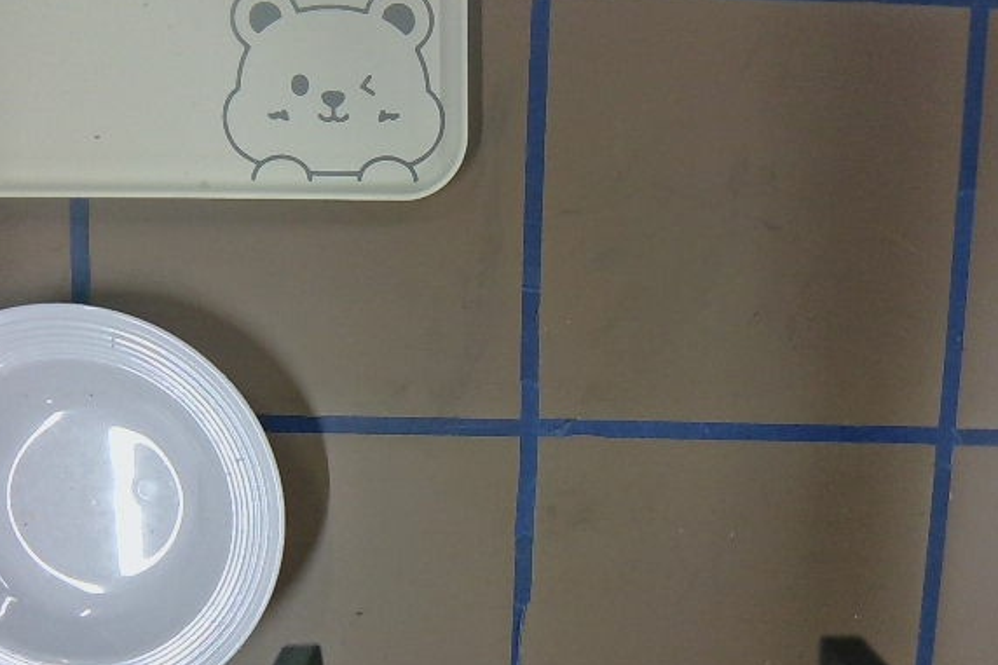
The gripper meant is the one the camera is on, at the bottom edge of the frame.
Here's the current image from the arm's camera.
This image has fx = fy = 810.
**Question:** Does the end effector need a leftward or rightward shift to align with the round plate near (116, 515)? Reply in plain English.
**Answer:** To reach the round plate, the hand has to go left.

**Question:** So how far away from us is the tray near (143, 70) in this picture? Reply in plain English.
**Answer:** Measured from the camera, the tray near (143, 70) is 423 mm away.

**Question:** Lateral shift needed to align the end effector with the tray near (143, 70)? Reply in plain English.
**Answer:** Compared with the fingertips, the tray near (143, 70) sits off to the side by 202 mm to the left.

